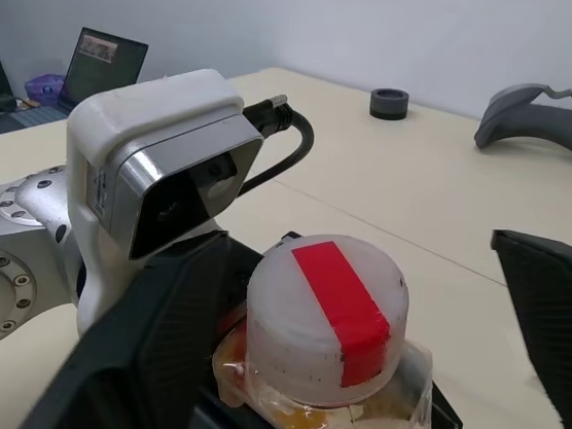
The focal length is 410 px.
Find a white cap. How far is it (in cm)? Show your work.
Position in the image: (328, 299)
Endpoints: (327, 236), (327, 405)
Span in the image = 405 - 236 = 169 px
Actual span ~ 4.4 cm
Distance from the camera = focal length * actual span / span in the image = 410 * 4.4 / 169 = 10.7 cm
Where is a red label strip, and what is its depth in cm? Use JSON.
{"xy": [358, 322], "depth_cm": 9.4}
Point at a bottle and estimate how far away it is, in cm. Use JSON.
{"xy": [321, 359], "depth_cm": 9.1}
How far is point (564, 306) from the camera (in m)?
0.074
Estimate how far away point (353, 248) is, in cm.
11.4
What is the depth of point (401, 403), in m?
0.109
